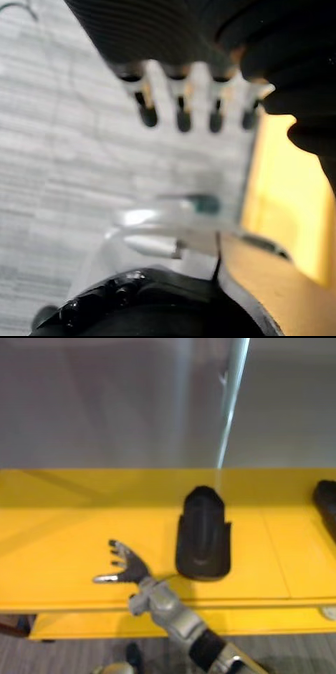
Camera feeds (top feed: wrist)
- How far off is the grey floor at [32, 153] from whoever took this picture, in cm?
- 54.8 centimetres
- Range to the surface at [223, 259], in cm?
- 8.9 centimetres
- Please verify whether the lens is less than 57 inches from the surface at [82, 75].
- yes
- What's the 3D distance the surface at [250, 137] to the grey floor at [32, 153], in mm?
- 558 millimetres
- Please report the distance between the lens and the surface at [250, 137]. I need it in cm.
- 59.5 centimetres
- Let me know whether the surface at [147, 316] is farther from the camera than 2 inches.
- yes
